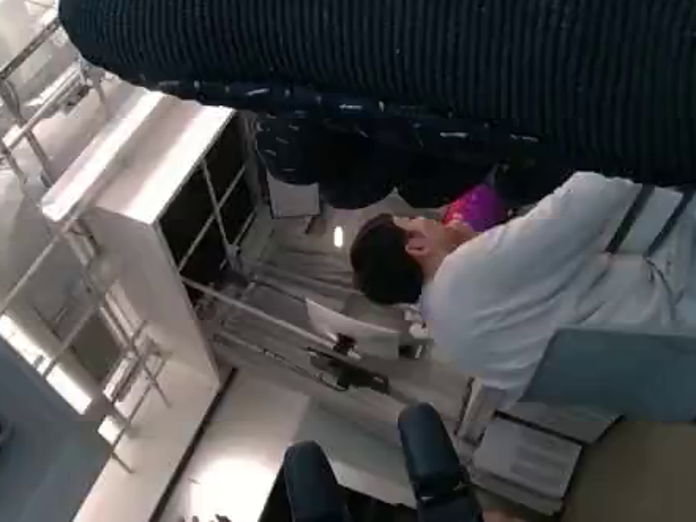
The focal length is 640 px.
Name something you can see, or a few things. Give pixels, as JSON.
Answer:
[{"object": "seated person", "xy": [562, 286]}]

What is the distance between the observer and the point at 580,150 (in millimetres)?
70

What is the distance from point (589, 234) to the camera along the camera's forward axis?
96.8cm

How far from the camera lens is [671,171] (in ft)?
0.22

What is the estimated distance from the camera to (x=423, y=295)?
3.839 feet
